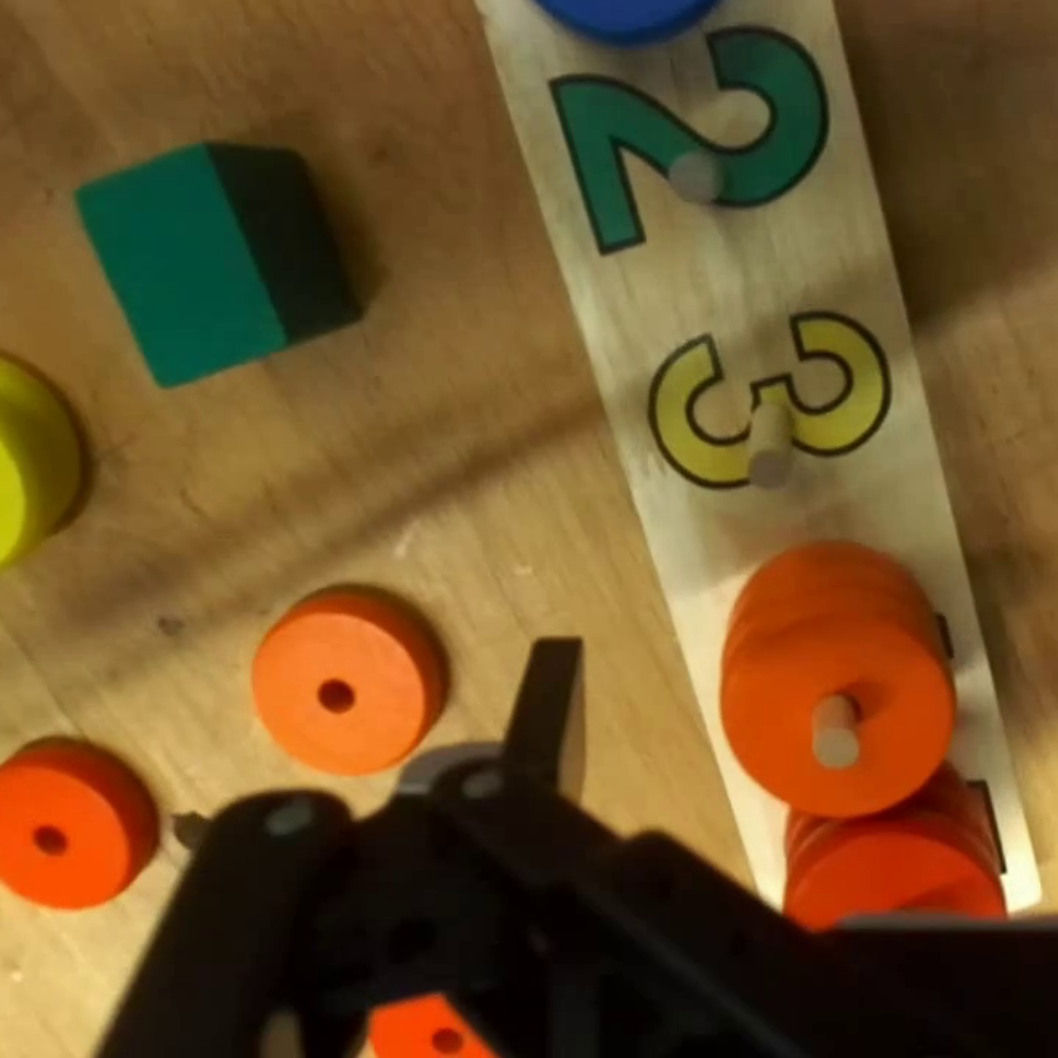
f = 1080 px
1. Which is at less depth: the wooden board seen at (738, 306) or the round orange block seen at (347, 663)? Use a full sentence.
Of the round orange block seen at (347, 663) and the wooden board seen at (738, 306), the one nearer the lens is the wooden board.
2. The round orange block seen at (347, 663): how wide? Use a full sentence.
A gripper closing on the round orange block seen at (347, 663) needs an opening of about 3.6 centimetres.
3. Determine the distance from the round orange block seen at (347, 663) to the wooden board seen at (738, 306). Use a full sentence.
The straight-line distance between the round orange block seen at (347, 663) and the wooden board seen at (738, 306) is 10.1 centimetres.
